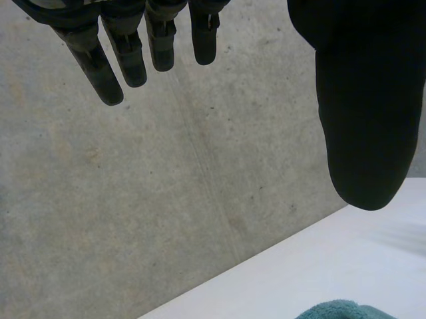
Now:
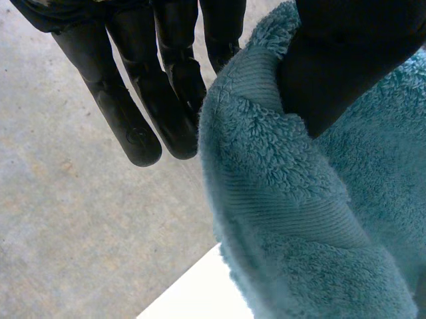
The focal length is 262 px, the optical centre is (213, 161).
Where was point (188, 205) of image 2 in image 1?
[200, 226]
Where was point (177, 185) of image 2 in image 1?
[195, 202]
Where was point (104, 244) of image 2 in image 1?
[105, 243]
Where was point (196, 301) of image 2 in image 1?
out of view
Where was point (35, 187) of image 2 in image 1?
[55, 166]
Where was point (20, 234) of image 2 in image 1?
[26, 210]
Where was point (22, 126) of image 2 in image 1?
[60, 102]
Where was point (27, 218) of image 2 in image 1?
[37, 196]
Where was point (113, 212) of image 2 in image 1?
[123, 213]
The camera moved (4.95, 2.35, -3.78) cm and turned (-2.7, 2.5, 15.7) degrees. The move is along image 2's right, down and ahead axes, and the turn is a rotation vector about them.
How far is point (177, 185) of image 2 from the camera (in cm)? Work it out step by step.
Same point in image 1: (195, 202)
Lens distortion: small
With the camera's turn undone = (195, 202) rotated by (2.7, -2.5, -15.7) degrees = (194, 195)
Disparity in x = 194 - 177 = 17 px
Pixels from centre = 194 - 213 = -19 px
Depth = (focal length × move right - pixels from centre × move ahead) / disparity = (262 × 4.95 - (-19) × (-3.78)) / 17 = (1296.9 - 71.82) / 17 = 1225.08 / 17 = 72.1 cm
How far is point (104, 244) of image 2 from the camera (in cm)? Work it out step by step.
Same point in image 1: (105, 243)
Lens distortion: small
With the camera's turn undone = (105, 243) rotated by (2.7, -2.5, -15.7) degrees = (118, 259)
Disparity in y = 259 - 244 = 15 px
Pixels from centre = 259 - 161 = 98 px
Depth = (focal length × move down - pixels from centre × move ahead) / disparity = (262 × 2.35 - 98 × (-3.78)) / 15 = (615.7 - (-370.44)) / 15 = 986.14 / 15 = 65.7 cm
